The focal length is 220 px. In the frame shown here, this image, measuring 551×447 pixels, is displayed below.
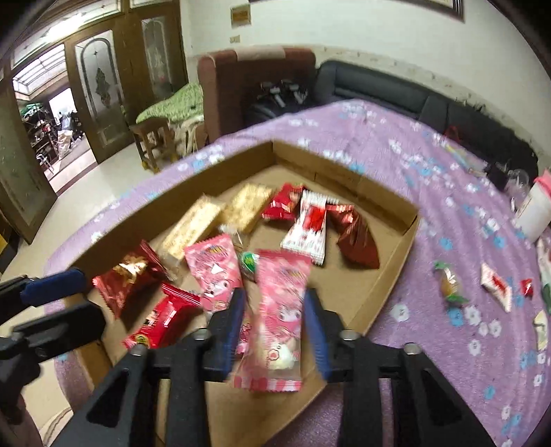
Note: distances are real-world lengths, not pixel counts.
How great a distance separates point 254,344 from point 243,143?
29.5 cm

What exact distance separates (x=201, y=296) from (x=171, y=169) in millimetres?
219

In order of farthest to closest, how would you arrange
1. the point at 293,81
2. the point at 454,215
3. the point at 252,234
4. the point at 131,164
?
the point at 131,164 > the point at 293,81 > the point at 454,215 > the point at 252,234

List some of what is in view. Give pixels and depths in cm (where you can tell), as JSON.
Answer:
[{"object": "wrapped candy", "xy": [449, 281], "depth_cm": 14.9}, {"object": "pink lid", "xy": [545, 183]}, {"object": "white-and-red packet", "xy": [496, 285]}, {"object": "tray", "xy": [164, 213], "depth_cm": 20.4}, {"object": "pink cartoon packet", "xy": [280, 311], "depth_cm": 12.3}]

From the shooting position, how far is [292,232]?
188 mm

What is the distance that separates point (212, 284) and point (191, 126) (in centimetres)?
160.2

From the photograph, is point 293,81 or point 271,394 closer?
point 271,394

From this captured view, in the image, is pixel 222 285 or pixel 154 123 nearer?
pixel 222 285

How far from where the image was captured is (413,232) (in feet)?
0.542

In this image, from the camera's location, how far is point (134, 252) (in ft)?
0.534

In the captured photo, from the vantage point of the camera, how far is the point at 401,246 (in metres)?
0.179

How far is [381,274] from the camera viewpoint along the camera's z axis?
0.172 m

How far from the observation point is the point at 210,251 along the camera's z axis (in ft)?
0.543

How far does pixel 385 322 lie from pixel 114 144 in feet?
10.563

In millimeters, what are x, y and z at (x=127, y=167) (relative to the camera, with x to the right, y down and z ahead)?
(-1594, -637, 1874)

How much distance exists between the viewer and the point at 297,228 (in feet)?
0.622

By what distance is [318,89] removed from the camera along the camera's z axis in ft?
4.425

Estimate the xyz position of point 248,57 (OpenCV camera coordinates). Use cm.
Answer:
(-15.6, -102.1, 101.0)
